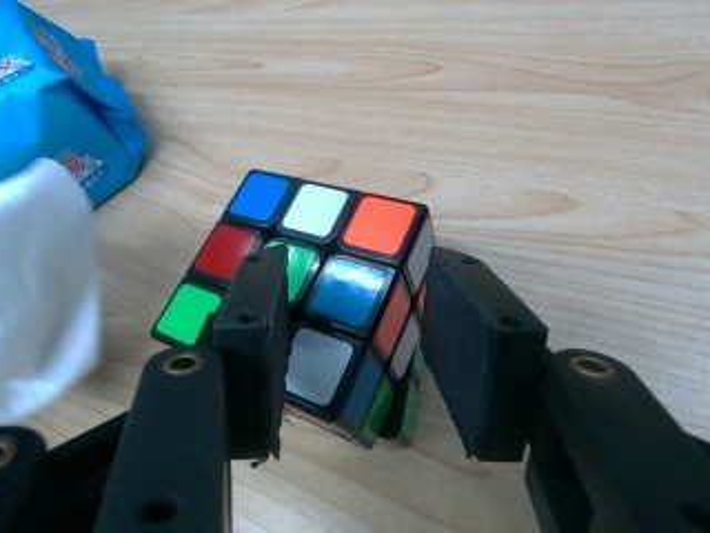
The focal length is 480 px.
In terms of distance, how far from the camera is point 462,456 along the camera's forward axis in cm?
14.0

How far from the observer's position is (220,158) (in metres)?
0.230

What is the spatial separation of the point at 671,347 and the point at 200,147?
209mm

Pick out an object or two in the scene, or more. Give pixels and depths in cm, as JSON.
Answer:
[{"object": "puzzle cube", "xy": [311, 294], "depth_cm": 9.6}]

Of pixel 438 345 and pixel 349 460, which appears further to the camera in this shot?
pixel 349 460

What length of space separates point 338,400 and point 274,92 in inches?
7.86

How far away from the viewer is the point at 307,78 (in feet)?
0.797

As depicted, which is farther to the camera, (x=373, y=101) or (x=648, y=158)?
(x=373, y=101)

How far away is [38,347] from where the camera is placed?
0.123m

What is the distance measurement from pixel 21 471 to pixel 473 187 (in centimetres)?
16.5

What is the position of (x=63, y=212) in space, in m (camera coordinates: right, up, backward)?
(-0.083, 0.015, -0.129)

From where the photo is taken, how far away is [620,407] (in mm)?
63

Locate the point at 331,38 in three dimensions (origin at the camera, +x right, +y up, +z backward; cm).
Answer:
(-1.3, 12.0, -25.4)

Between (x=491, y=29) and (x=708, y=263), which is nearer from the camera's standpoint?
(x=708, y=263)

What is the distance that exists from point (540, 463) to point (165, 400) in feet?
0.174

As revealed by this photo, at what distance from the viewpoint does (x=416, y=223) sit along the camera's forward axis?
0.100 m

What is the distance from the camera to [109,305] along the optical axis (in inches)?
7.94

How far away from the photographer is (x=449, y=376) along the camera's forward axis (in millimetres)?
86
